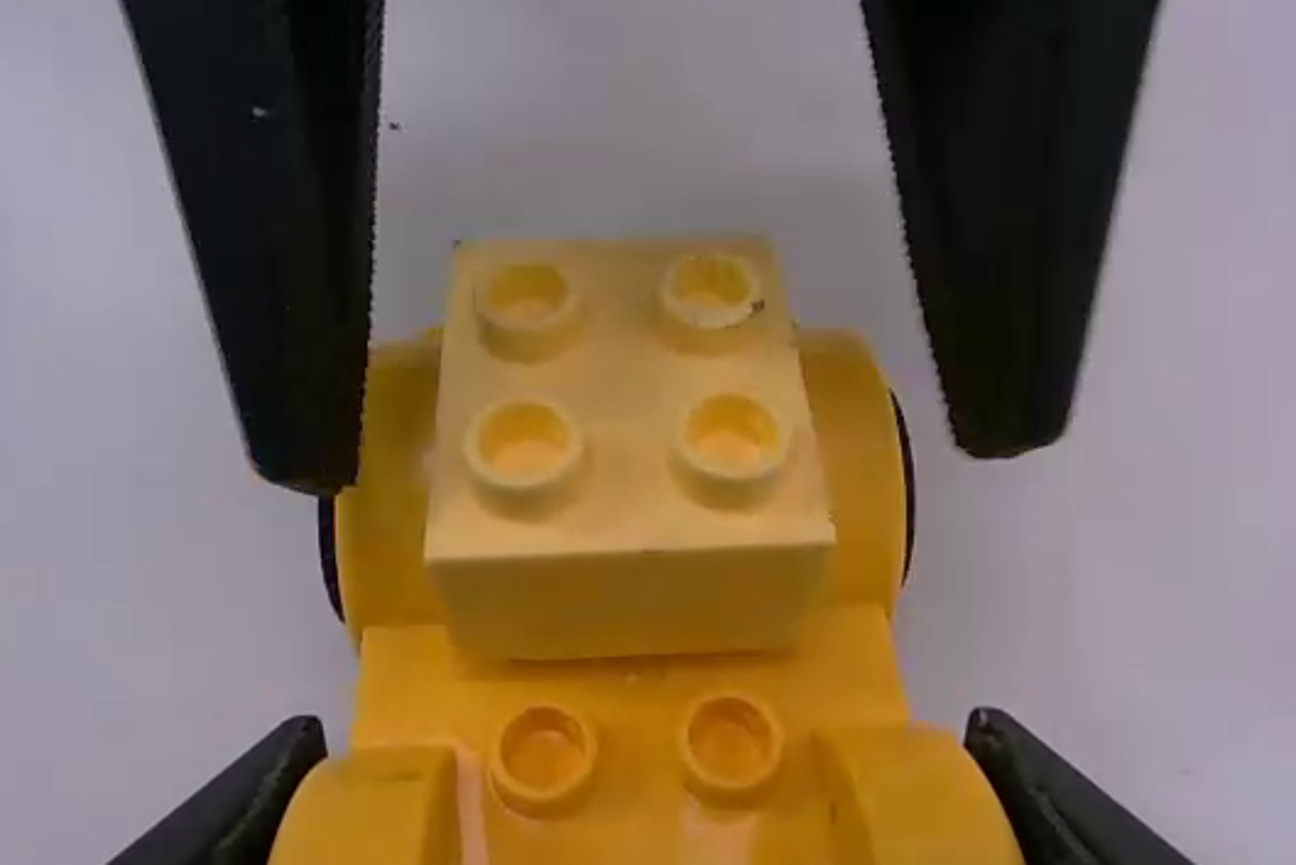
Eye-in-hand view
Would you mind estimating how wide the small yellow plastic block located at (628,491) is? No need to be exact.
3 cm
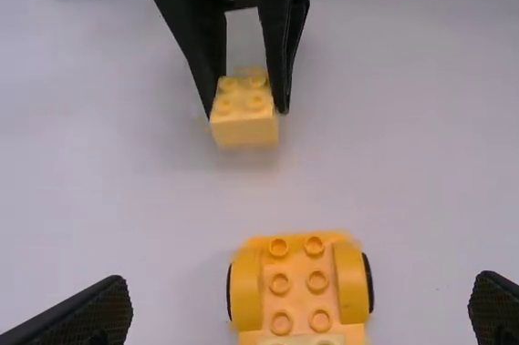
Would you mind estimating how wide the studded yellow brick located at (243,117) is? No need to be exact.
3 cm
